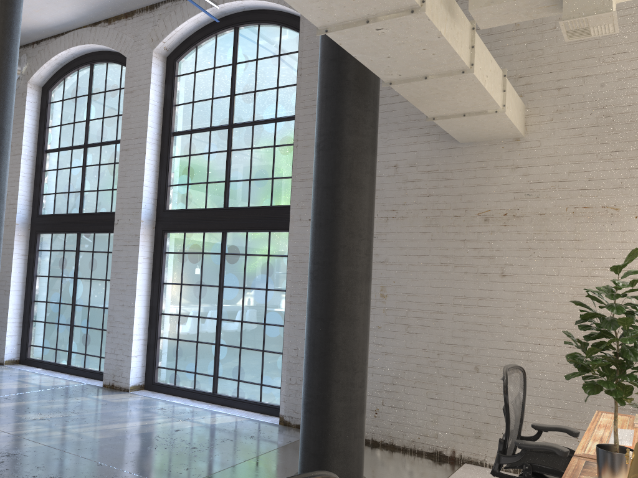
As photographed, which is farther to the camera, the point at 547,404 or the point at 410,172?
the point at 410,172

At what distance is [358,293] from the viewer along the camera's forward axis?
14.3ft

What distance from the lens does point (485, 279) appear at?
512cm

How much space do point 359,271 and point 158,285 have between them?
13.8ft

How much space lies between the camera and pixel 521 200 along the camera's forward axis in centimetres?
501

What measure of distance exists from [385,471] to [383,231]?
2.30 m

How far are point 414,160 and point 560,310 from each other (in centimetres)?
198

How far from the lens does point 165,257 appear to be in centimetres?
774

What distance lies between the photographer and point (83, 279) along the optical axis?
864cm

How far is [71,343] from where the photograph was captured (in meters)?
8.65

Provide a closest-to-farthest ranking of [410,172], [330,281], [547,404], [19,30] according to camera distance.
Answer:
[19,30] → [330,281] → [547,404] → [410,172]

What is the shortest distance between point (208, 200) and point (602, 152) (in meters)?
4.75

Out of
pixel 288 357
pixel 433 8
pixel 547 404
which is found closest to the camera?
pixel 433 8

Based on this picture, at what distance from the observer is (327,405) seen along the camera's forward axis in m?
4.27

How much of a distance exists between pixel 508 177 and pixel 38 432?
16.8ft

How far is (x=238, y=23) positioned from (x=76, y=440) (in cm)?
537

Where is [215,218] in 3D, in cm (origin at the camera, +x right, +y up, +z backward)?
(-136, 38, -724)

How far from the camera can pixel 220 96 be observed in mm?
7455

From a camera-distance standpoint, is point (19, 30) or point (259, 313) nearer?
point (19, 30)

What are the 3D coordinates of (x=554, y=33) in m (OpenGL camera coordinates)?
(2.12, 1.93, -4.97)

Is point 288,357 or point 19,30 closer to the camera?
point 19,30

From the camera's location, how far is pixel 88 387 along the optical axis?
7.63 meters

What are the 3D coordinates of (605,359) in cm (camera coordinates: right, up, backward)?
(140, -55, -270)
